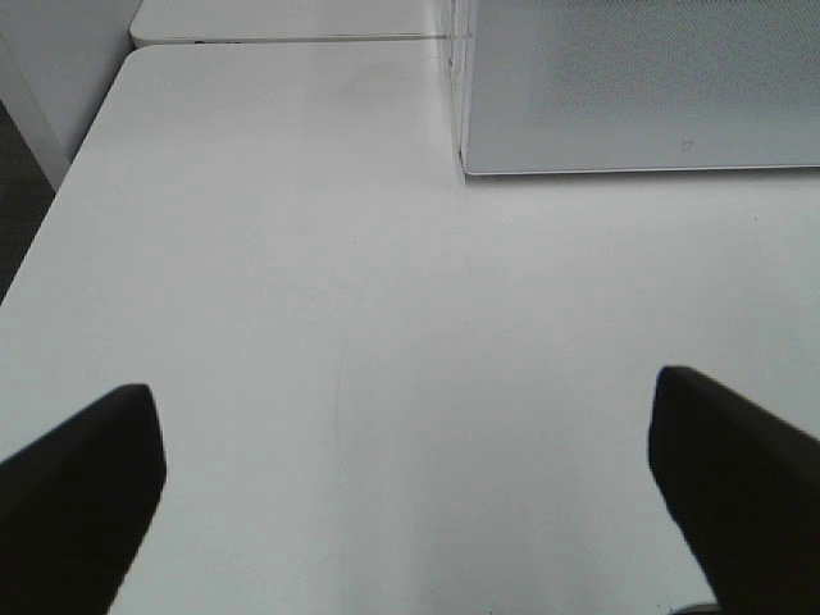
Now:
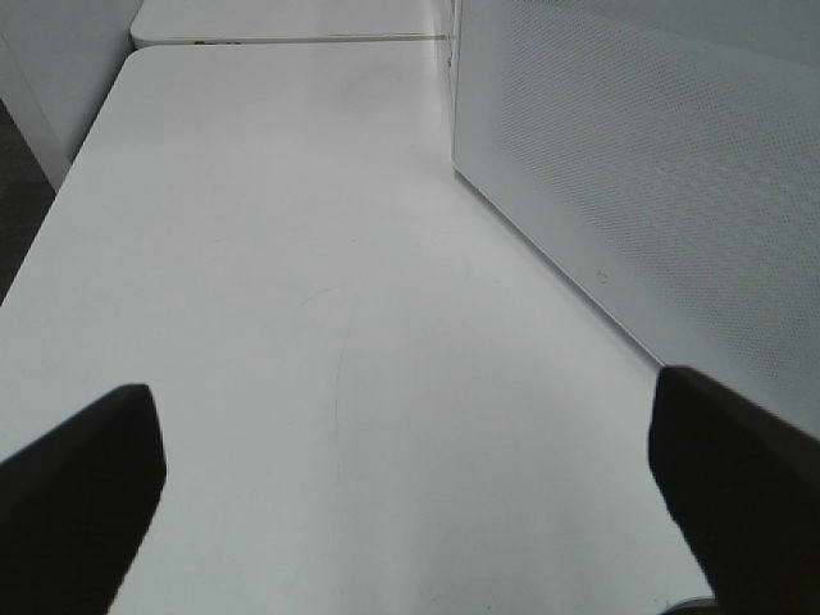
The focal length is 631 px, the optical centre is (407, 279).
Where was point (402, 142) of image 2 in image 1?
[403, 143]
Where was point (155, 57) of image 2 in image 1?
[155, 56]
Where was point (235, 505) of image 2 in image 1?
[234, 508]
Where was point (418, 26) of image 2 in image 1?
[419, 25]
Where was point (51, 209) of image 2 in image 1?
[51, 209]
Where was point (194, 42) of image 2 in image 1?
[193, 42]
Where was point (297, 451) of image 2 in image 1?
[298, 454]
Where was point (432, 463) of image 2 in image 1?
[433, 466]
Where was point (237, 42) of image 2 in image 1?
[237, 42]
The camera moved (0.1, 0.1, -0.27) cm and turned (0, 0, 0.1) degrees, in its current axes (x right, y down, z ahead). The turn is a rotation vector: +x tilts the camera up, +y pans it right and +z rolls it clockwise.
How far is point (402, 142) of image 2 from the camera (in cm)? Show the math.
Match in image 1: (403, 143)
Lens distortion: small
With the camera's turn undone = (403, 143) rotated by (0, 0, -0.1) degrees = (403, 143)
Disparity in x = 403 − 402 = 1 px, too small to triangulate
Depth ≈ 58.1 cm
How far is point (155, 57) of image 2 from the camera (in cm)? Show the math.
Match in image 1: (155, 56)
Lens distortion: small
With the camera's turn undone = (155, 56) rotated by (0, 0, -0.1) degrees = (155, 56)
Disparity in y = 56 − 57 = -1 px, too small to triangulate
Depth ≈ 68.9 cm
